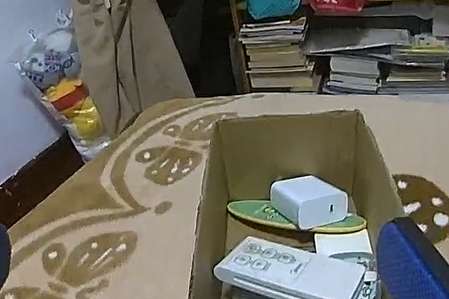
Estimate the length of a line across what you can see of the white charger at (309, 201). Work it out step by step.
True size ≈ 6.8 cm
Edge pixels: (275, 208), (347, 195)
Size in the image = √((347 − 275)² + (208 − 195)²) = 73 px
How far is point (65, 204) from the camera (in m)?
0.56
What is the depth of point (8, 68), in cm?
129.3
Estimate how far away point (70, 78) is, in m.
1.32
